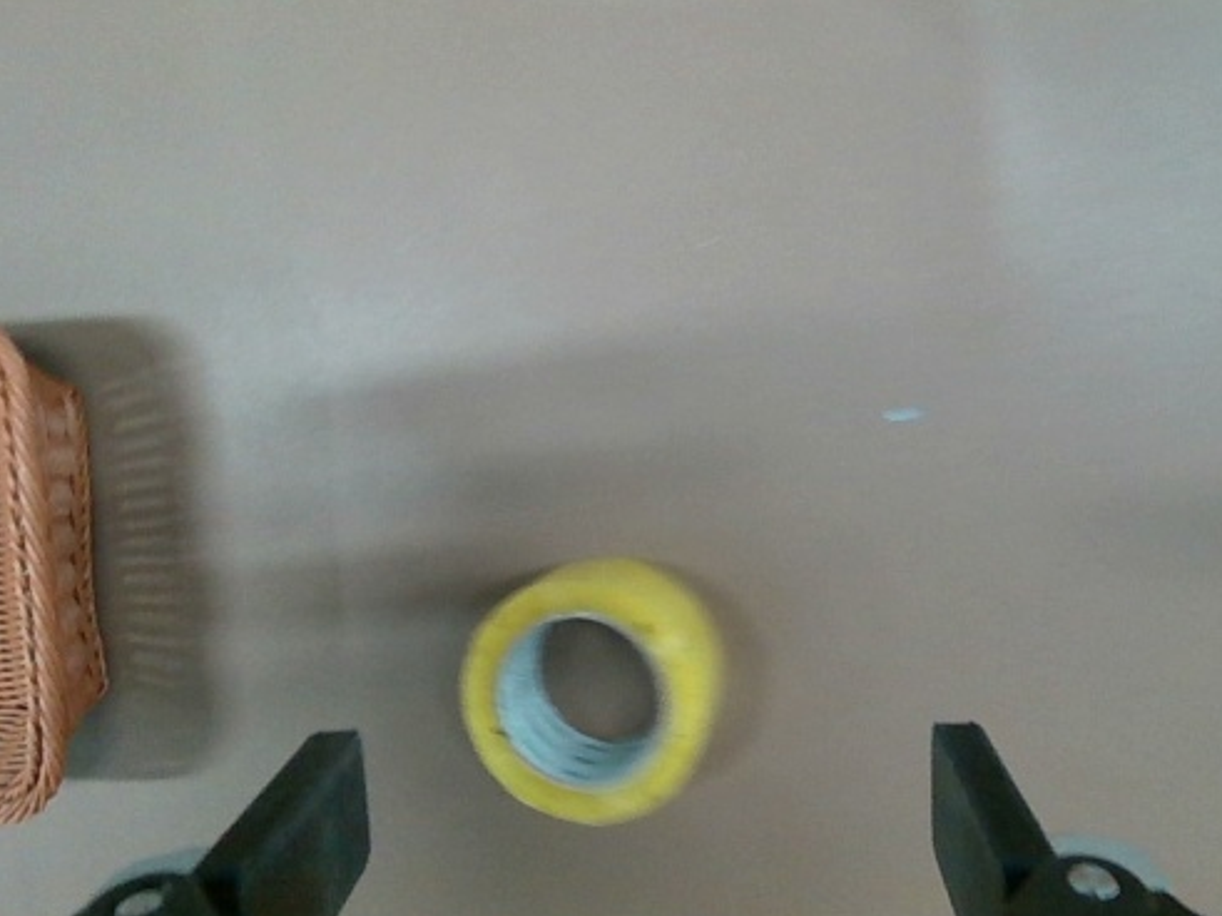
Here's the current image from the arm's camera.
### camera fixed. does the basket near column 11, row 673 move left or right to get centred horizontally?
right

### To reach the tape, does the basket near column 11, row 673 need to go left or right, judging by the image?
right

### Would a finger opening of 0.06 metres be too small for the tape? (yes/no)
yes

